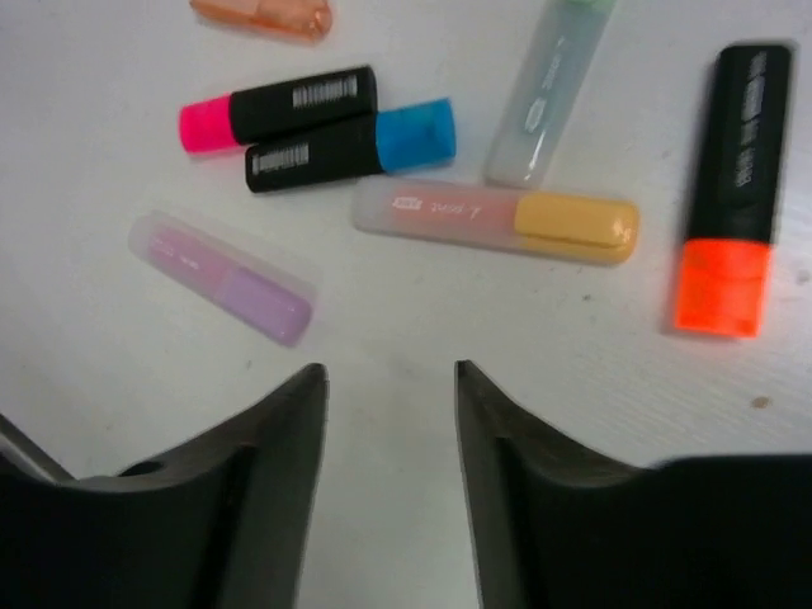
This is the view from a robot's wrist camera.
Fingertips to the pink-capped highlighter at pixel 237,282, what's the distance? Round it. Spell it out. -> fourteen centimetres
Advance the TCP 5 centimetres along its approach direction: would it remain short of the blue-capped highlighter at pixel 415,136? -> yes
